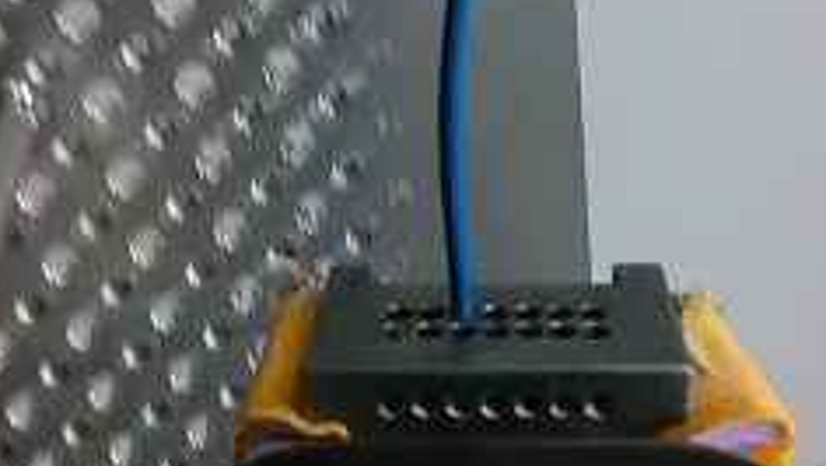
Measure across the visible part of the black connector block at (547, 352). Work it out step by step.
Actual size: about 3.9 cm
Endpoints: (309, 352), (684, 352)
Apparent size = 684 - 309 = 375 px
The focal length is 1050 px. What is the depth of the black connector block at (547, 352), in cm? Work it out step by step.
Depth = focal length * actual size / apparent size = 1050 * 3.9 / 375 = 10.9 cm
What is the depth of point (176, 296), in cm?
26.4
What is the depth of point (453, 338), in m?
0.111
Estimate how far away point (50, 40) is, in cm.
22.9
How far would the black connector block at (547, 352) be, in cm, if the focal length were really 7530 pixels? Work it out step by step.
Depth = focal length * actual size / apparent size = 7530 * 3.9 / 375 = 78.3 cm
